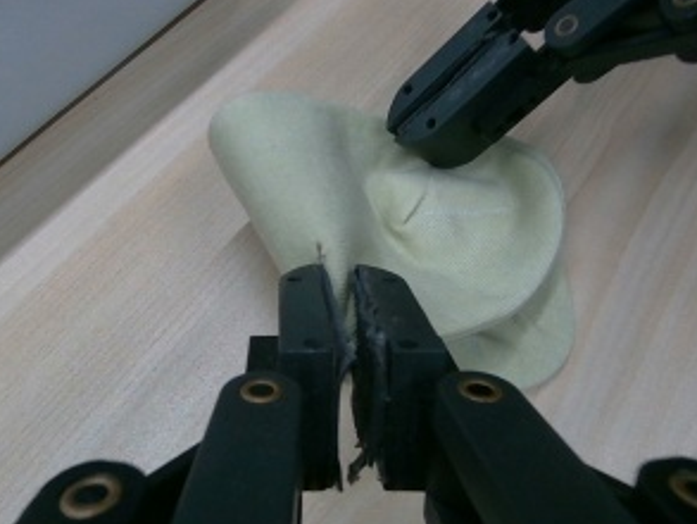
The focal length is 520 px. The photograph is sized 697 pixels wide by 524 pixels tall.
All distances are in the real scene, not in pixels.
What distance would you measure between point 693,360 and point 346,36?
162 mm

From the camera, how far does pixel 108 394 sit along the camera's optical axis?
138 millimetres

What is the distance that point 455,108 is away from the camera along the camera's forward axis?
0.136 meters

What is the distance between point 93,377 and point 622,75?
21.3cm

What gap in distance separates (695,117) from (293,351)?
0.192 m

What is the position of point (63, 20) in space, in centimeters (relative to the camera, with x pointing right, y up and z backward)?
(-9.0, 7.7, -15.5)

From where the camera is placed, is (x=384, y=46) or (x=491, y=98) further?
(x=384, y=46)

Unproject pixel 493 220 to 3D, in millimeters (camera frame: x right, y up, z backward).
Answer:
(38, 11, -141)

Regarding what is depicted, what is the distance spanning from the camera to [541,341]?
0.150 metres

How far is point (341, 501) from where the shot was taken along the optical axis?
0.428 ft

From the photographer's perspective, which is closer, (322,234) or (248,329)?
(322,234)

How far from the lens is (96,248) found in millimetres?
159

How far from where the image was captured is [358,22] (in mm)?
212

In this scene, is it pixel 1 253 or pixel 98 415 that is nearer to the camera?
pixel 98 415

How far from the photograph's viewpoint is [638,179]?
7.18 inches

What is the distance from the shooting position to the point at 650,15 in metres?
0.117

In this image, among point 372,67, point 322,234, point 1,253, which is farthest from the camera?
point 372,67

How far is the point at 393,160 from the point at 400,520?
9.3cm

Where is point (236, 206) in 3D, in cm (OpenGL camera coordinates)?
(-3.7, 1.9, -16.9)

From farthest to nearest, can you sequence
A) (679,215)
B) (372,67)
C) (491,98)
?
(372,67) > (679,215) > (491,98)

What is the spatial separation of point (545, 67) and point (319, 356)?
0.327 feet

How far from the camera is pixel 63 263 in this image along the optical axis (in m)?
0.156

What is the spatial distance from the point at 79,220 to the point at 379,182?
0.330 feet
